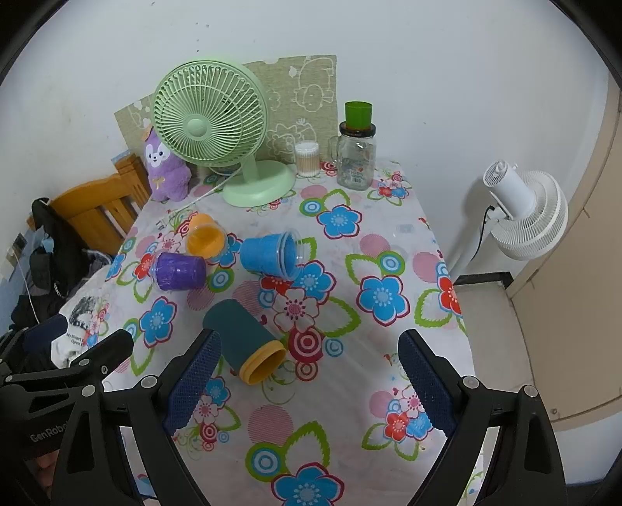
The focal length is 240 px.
[request] how far away is the surface at 225,148 from the camera in this shot
[reply] Roughly 0.354 metres.
[request] Where along the depth axis is the surface at 147,283, counting from the camera?
[reply] Roughly 0.405 metres.
[request] I'd like to know which is nearer the camera: the surface at 447,263 or the surface at 335,288.
[reply] The surface at 335,288.
[request] The surface at 473,291 and the surface at 144,287: which is further from the camera?
[reply] The surface at 473,291.
[request] I'd like the distance from the camera to the surface at 447,256.
[reply] Roughly 0.927 metres.
